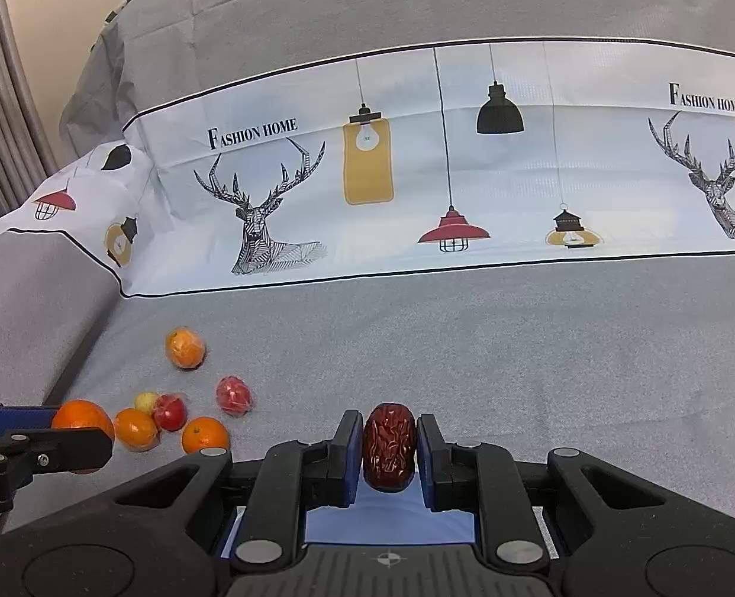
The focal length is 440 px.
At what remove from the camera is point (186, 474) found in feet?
0.269

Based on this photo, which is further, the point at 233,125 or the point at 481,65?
the point at 233,125

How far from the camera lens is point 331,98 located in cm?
52.9

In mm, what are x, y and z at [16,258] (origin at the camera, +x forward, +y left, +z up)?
(404, 413, 52)

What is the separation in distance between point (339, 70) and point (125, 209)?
1.121ft

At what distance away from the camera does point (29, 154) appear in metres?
0.801

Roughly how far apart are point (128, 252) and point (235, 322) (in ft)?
0.751

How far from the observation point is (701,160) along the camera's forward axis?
441mm

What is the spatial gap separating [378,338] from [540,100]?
0.347 metres

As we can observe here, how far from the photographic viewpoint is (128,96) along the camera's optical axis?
56.8 cm

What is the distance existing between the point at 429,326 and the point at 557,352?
0.377ft

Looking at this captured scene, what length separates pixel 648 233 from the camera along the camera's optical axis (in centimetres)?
43.1

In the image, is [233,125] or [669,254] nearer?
[669,254]

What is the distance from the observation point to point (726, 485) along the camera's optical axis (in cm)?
20.2

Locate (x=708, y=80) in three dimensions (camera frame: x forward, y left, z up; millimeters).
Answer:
(401, -438, 293)

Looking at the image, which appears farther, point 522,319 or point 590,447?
point 522,319

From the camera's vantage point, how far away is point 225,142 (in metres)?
0.568

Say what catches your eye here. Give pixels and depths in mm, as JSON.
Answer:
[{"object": "wrinkled dark red date", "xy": [387, 446], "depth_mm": 126}, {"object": "plate", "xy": [387, 523], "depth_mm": 247}]
